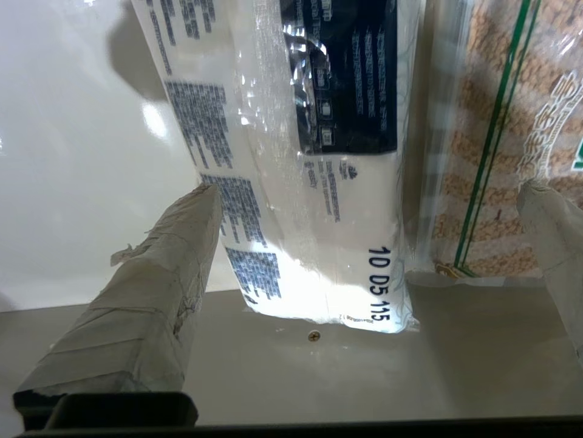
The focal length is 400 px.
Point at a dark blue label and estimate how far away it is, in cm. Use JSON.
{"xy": [339, 31], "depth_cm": 11.8}
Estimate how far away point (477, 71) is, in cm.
14.4
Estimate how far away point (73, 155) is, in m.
0.193
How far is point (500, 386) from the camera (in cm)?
20.9
